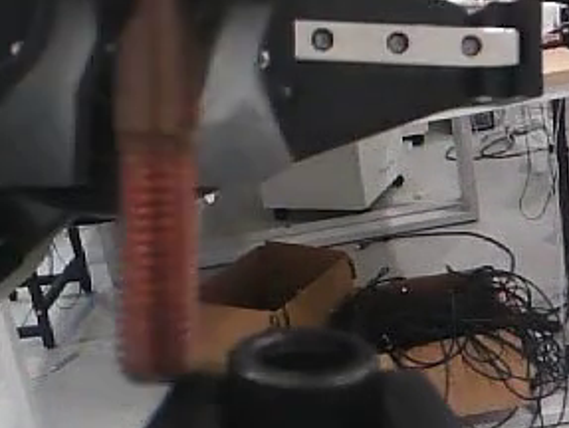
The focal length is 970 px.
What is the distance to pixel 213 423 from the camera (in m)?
0.101

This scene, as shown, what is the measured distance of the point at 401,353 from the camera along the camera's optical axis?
202.5cm

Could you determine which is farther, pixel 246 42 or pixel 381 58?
pixel 381 58

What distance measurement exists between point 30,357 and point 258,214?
0.982 m

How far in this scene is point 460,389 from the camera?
195.9cm

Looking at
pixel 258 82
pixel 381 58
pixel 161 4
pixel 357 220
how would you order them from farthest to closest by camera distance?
1. pixel 357 220
2. pixel 381 58
3. pixel 258 82
4. pixel 161 4

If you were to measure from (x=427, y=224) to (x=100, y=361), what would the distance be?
108.2cm

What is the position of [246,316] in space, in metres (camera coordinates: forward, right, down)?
(2.143, -0.083, 0.224)

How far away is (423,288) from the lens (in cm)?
221.6

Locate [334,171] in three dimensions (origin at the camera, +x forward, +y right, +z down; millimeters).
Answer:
(3179, 163, -141)

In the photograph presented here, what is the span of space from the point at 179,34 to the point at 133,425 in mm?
2269

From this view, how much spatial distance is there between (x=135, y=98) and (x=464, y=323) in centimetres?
199.8

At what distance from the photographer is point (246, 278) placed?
239.9 cm

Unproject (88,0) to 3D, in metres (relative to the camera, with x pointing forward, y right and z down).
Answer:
(0.095, -0.019, -0.021)

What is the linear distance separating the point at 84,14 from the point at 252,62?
2.0 centimetres

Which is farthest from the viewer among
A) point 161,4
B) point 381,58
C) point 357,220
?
point 357,220

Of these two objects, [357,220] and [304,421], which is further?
[357,220]

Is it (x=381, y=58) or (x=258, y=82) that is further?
(x=381, y=58)

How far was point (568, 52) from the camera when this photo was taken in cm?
186.0

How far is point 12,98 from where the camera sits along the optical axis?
133 millimetres

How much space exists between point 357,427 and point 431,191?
3.180 metres

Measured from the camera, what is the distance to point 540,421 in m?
1.971

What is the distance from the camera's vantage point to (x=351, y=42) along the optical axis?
0.176 m
